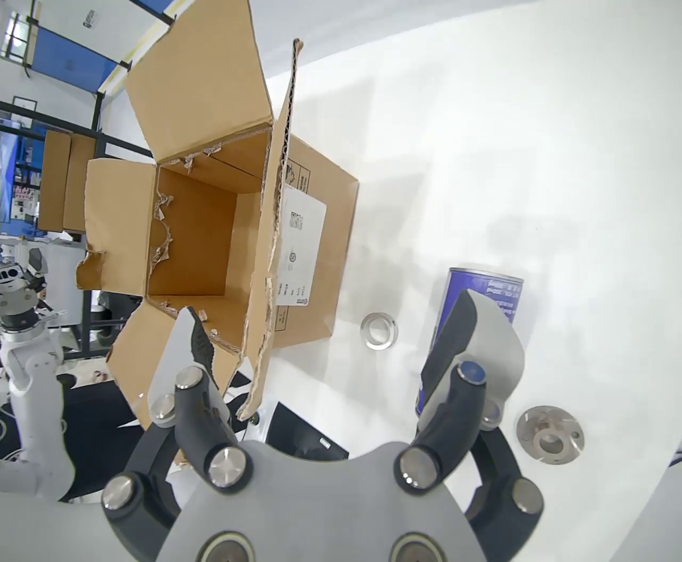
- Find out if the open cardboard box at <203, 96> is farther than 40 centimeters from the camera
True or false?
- false
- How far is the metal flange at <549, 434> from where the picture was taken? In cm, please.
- roughly 23.4 centimeters
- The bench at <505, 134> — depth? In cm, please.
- roughly 26.6 centimeters
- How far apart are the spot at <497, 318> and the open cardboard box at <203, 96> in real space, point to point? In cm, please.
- roughly 36.2 centimeters
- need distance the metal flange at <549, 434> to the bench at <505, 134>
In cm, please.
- roughly 30.2 centimeters
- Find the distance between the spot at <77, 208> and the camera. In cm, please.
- roughly 73.6 centimeters
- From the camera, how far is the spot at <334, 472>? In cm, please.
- roughly 5.7 centimeters
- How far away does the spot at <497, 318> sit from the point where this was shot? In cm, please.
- roughly 8.6 centimeters
